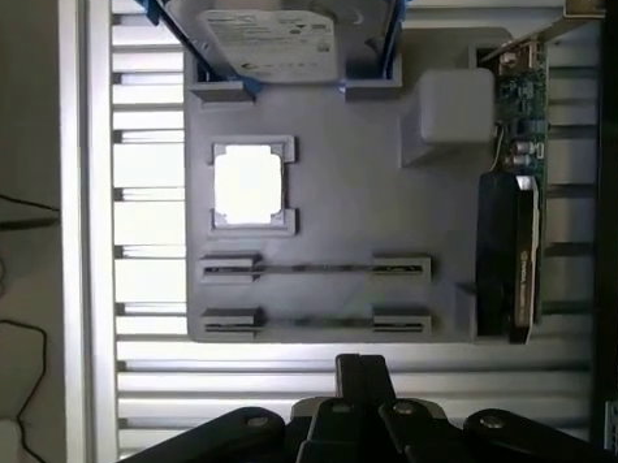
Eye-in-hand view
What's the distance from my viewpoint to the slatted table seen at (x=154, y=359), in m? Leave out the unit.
0.361
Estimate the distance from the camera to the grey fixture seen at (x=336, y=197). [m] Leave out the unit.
0.337
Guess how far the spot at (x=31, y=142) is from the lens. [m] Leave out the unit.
1.193
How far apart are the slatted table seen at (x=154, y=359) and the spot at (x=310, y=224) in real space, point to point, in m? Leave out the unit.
0.145
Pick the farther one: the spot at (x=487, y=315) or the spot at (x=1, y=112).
spot at (x=1, y=112)
